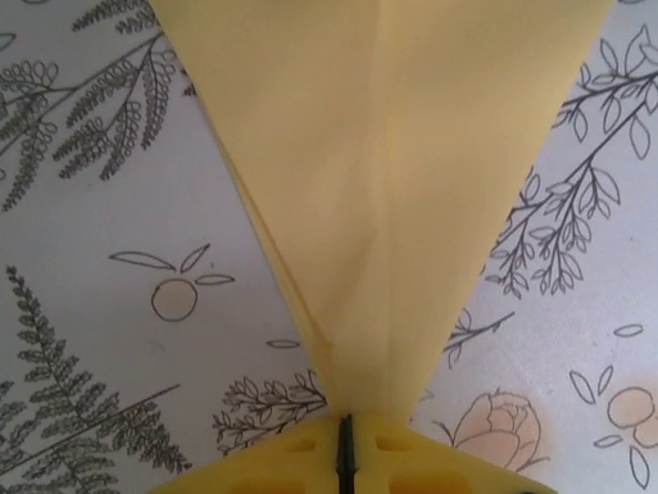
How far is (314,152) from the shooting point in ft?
0.292

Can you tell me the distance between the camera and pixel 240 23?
8.8cm

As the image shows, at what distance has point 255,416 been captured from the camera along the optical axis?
0.093 m

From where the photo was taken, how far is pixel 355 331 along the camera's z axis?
91 millimetres

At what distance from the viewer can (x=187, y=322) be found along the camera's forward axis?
0.302 ft

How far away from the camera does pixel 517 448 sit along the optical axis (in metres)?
0.093

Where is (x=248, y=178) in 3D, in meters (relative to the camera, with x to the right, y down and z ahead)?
(-0.014, -0.012, 0.090)

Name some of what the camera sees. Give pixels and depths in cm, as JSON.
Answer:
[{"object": "paper plane", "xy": [395, 144], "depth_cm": 8.9}, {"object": "floral cloth", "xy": [63, 336], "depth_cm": 9.3}]

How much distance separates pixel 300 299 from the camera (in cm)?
9.1

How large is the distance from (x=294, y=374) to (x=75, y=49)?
0.070 meters

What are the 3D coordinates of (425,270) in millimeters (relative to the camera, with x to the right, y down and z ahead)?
(17, 4, 90)

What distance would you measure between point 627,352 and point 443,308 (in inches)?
1.41

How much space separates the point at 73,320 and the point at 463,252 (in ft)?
0.239

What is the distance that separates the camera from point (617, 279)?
9.0 centimetres
